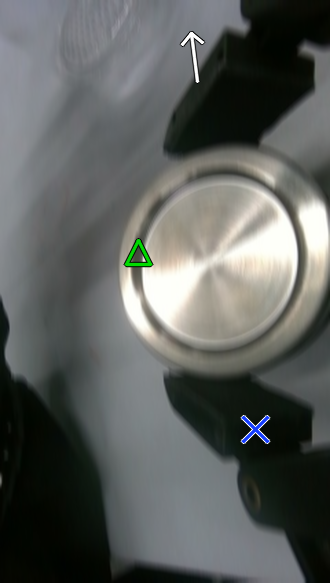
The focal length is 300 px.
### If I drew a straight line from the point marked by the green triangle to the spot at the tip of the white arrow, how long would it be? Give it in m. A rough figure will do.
0.12 meters

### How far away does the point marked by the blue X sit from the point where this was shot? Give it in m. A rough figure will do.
0.06 meters

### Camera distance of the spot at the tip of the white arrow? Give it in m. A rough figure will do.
0.14 meters

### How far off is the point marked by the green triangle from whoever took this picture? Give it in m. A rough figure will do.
0.09 meters

